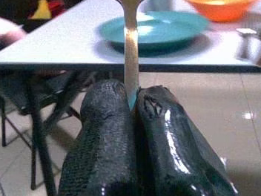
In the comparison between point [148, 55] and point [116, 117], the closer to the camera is point [116, 117].
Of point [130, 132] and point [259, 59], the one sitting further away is point [259, 59].
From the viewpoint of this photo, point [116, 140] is 67 mm away.
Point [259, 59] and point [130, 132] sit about 495 mm from each other.
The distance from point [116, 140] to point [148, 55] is 519 mm.
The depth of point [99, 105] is 80 mm.
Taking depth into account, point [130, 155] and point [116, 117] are 12 mm apart.
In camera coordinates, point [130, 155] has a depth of 66 mm.
